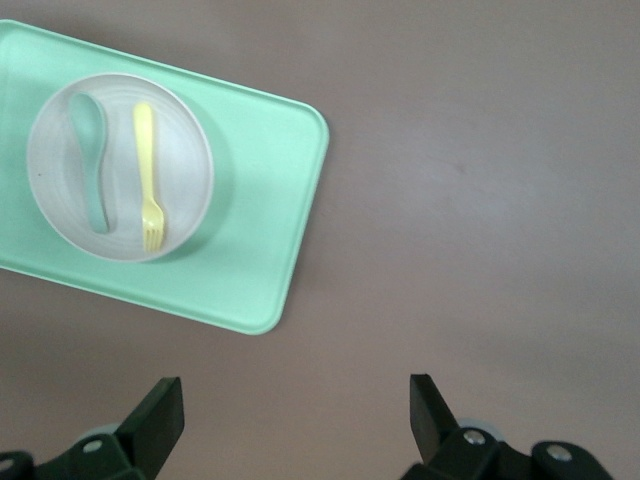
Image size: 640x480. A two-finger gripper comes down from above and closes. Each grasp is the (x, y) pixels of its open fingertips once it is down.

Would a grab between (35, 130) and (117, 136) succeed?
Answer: Yes

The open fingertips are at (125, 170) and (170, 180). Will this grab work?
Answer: Yes

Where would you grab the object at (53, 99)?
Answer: [[79, 157], [116, 159]]

